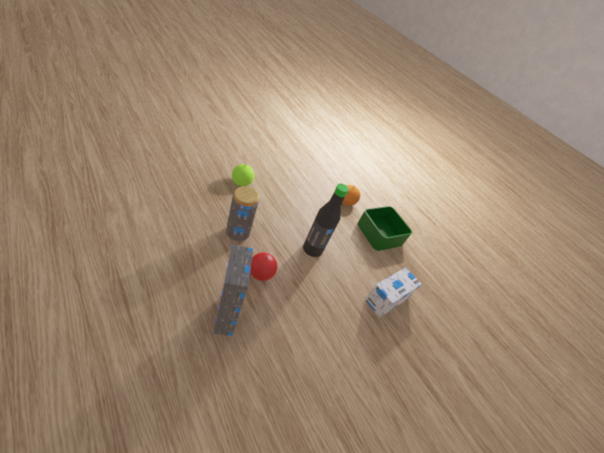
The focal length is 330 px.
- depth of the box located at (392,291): 827 millimeters
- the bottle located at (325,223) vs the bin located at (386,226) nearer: the bottle
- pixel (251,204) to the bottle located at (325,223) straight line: 188 millimeters
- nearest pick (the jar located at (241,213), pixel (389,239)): the jar located at (241,213)
